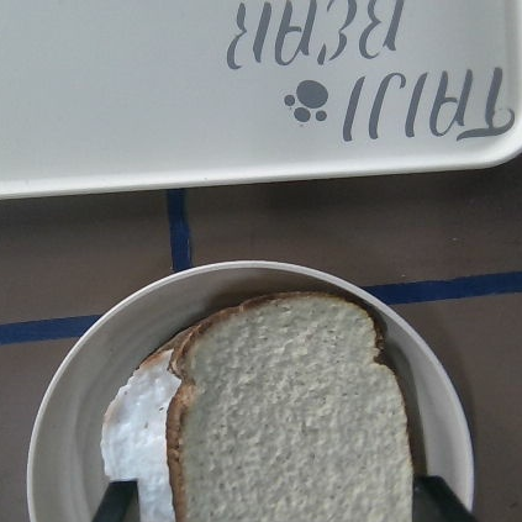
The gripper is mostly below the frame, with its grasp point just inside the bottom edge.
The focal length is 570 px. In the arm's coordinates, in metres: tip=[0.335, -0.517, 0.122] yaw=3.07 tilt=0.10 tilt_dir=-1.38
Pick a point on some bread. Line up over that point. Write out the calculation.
Bread: at (290, 446)
Where the gripper would land: (266, 441)
Gap right in the picture ≈ 0.010 m
Gap up in the picture ≈ -0.002 m
Picture right, in the arm's axes = (cos(yaw), sin(yaw)) = (cos(3.07), sin(3.07)) = (-0.997, 0.072)
Picture up, in the arm's axes = (-sin(yaw), cos(yaw)) = (-0.072, -0.997)
Move = gap right × picture right + gap up × picture up = 0.010 × (-0.997, 0.072) + (-0.002) × (-0.072, -0.997) = (-0.010, 0.003) m
Goal = tip + move = (0.335, -0.517) + (-0.010, 0.003) = (0.325, -0.514) m
Length of the move = √((-0.010)² + 0.003²) = 0.010 m
Lined up already (within 0.02 m)? 0.010 < 0.02, so yes
